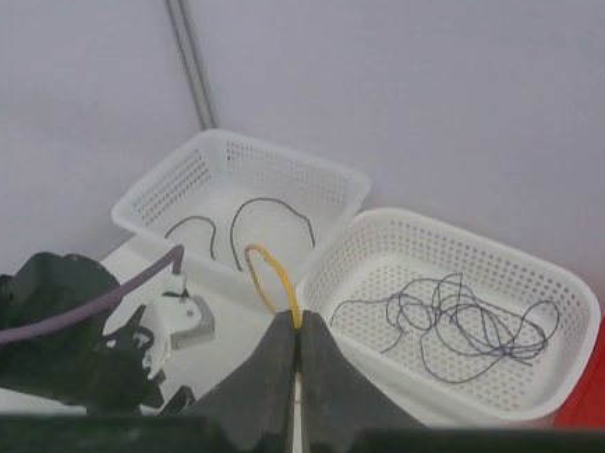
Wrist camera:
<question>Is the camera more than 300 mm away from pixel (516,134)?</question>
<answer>yes</answer>
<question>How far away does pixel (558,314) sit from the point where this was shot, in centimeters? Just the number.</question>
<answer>71.2</answer>
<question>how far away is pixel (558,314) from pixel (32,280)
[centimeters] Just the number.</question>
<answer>63.0</answer>
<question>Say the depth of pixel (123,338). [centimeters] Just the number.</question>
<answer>44.9</answer>
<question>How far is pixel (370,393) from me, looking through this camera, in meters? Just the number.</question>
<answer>0.089</answer>
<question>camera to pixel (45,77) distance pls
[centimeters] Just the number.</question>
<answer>80.7</answer>
